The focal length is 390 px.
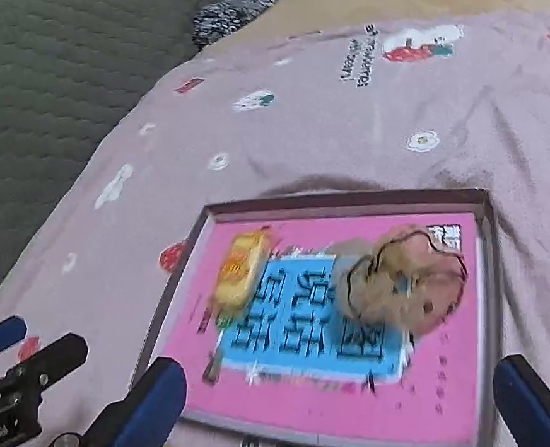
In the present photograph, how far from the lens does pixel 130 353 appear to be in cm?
37.7

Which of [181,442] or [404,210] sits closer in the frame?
[181,442]

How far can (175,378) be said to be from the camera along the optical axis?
107 millimetres

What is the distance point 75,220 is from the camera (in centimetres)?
59.3

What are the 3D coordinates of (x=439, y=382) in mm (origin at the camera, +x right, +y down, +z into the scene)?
(116, 115, 243)

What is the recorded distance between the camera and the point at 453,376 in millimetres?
242

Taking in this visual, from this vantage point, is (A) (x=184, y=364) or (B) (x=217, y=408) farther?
(A) (x=184, y=364)

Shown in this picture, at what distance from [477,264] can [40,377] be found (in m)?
0.320

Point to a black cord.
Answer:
(465,272)

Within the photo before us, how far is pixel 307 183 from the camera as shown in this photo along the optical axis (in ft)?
1.384

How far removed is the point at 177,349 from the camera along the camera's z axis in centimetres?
35.8

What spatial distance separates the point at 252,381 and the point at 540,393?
0.264 meters

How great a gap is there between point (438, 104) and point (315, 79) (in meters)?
0.226

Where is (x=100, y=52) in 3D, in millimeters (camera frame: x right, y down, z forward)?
(-461, -436, 852)

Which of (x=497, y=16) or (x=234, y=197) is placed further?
(x=497, y=16)

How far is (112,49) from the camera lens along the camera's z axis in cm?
88.1

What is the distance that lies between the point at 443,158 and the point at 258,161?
22.7 centimetres

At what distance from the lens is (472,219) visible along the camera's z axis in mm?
318
